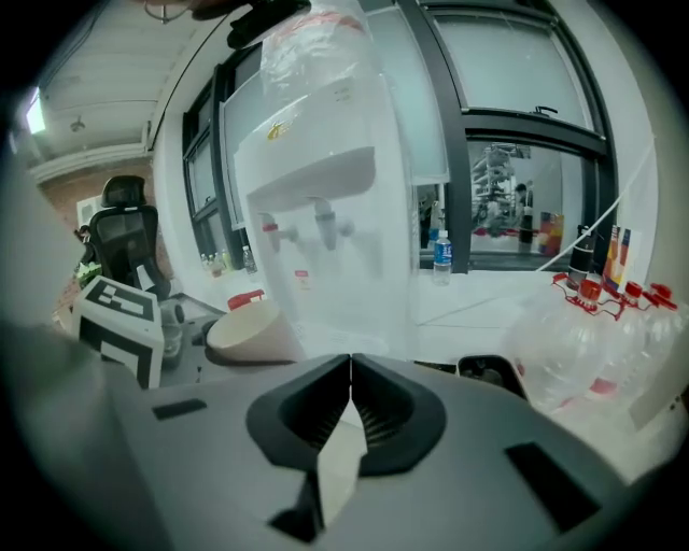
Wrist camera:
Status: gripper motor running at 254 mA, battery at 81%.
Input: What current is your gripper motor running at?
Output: My gripper motor is running at 254 mA.
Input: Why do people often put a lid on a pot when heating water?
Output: A lid traps heat, so the water boils faster and uses less energy.
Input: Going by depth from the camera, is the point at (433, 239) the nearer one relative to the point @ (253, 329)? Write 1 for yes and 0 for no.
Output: 0
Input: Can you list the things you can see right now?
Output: I can see a white dispenser with two taps, an office chair, windows, a small bottle with a blue label, large clear plastic bottles with red caps, a white block with black markings, and a black gripper.
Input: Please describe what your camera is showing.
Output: My fisheye view shows a black gripper in front of a white two-tap water dispenser by some dark-framed windows, with an office chair to the left and clear red-capped bottles to the right.
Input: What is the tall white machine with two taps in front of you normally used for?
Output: It is normally used for dispensing drinking water.
